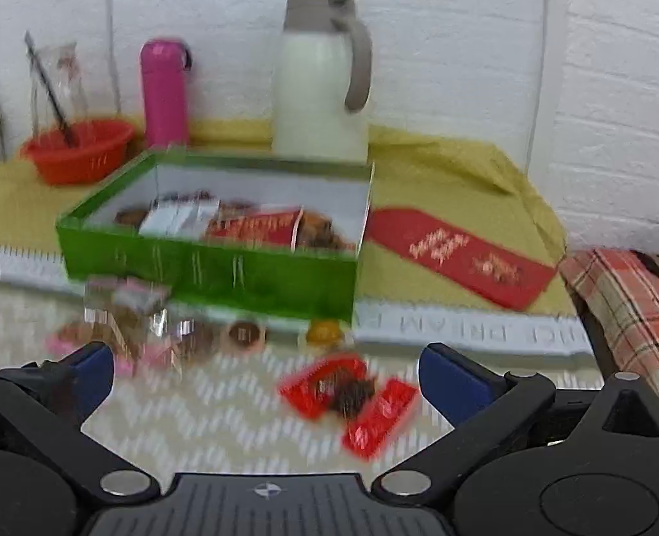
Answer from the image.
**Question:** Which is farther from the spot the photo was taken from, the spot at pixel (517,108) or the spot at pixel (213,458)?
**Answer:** The spot at pixel (517,108).

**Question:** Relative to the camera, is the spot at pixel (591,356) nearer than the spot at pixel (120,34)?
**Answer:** Yes.

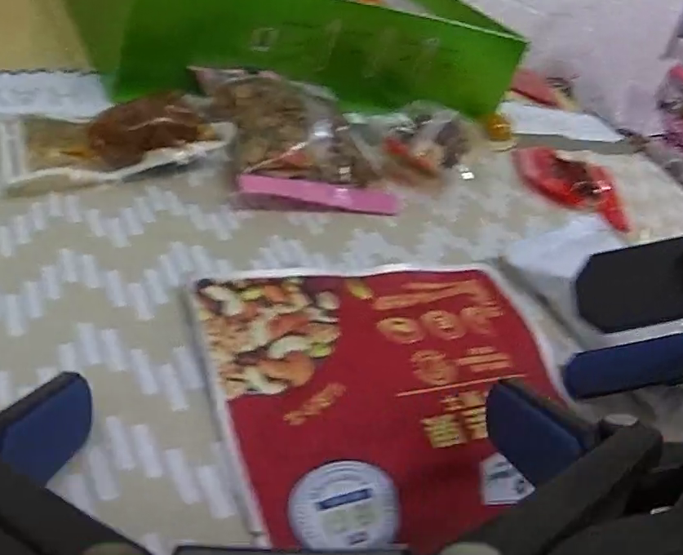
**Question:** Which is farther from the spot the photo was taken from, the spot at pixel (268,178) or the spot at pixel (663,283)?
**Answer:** The spot at pixel (268,178).

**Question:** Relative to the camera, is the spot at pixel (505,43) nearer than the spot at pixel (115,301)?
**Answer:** No.

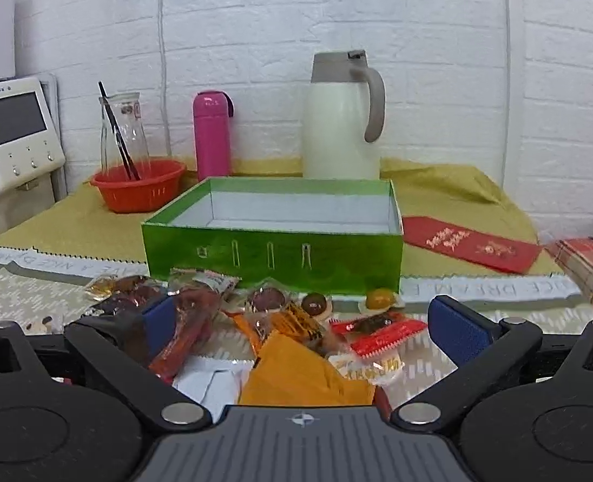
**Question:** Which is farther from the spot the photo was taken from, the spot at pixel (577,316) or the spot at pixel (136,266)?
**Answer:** The spot at pixel (136,266).

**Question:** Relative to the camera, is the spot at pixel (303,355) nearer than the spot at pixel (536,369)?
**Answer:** No.

